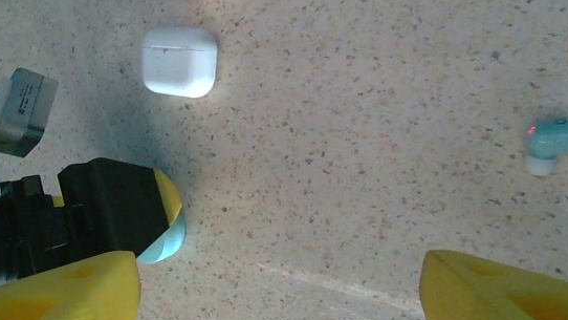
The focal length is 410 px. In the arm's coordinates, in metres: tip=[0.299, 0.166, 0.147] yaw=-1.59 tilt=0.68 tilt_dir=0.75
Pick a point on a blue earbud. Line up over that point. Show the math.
Blue earbud: at (552, 142)
Where the gripper would land: (408, 188)
Error right in the image ≈ 0.062 m
Error up in the image ≈ 0.025 m
Image right, in the arm's axes = (cos(yaw), sin(yaw)) = (cos(-1.59), sin(-1.59)) = (-0.019, -1.000)
Image up, in the arm's axes = (-sin(yaw), cos(yaw)) = (1.000, -0.019)
Move = error right × image right + error up × image up = 0.062 × (-0.019, -1.000) + 0.025 × (1.000, -0.019) = (0.024, -0.062) m
Goal = tip + move = (0.299, 0.166) + (0.024, -0.062) = (0.323, 0.104) m
Distance to move = √(0.024² + (-0.062)²) = 0.066 m
Lined up before the move (within 0.02 m)? 0.066 ≥ 0.02, so no
